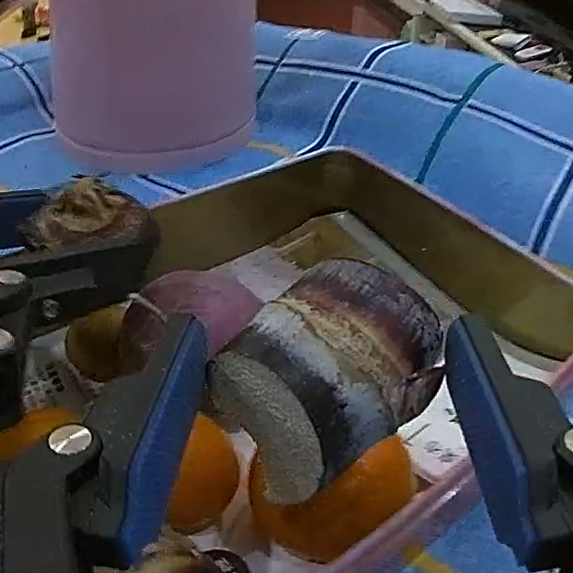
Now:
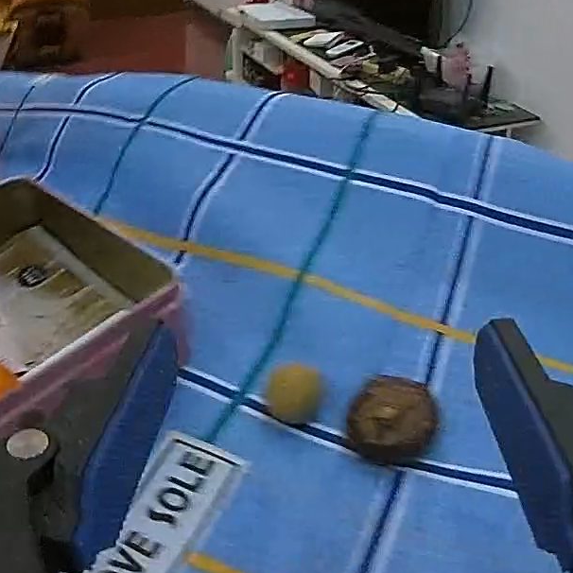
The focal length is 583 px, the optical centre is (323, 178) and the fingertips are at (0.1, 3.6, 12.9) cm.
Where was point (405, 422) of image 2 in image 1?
out of view
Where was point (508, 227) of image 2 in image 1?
out of view
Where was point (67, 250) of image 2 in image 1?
[390, 247]
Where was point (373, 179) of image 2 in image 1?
out of view
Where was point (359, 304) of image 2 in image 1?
out of view
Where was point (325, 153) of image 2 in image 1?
out of view
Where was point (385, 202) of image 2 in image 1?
out of view
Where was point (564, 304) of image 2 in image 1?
out of view
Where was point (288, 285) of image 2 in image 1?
out of view
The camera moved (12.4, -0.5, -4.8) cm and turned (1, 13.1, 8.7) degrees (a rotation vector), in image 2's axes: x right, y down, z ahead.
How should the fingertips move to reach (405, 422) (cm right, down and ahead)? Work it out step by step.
In image 1: out of view, so can't triangulate
Depth by eye ≈ 21.7 cm
Right of the camera ≈ 3.3 cm
Down from the camera ≈ 9.8 cm
From the fingertips = (right, down, depth) - fingertips = (3.3, 9.8, 21.7) - (0.1, 3.6, 12.9) = (3.2, 6.2, 8.8) cm
Between the fingers? no
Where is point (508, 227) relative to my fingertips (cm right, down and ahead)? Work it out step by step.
In image 1: out of view, so can't triangulate
Depth by eye ≈ 31.6 cm
Right of the camera ≈ 10.4 cm
Down from the camera ≈ 2.8 cm
From the fingertips = (right, down, depth) - fingertips = (10.4, 2.8, 31.6) - (0.1, 3.6, 12.9) = (10.3, -0.8, 18.7) cm
Between the fingers? no
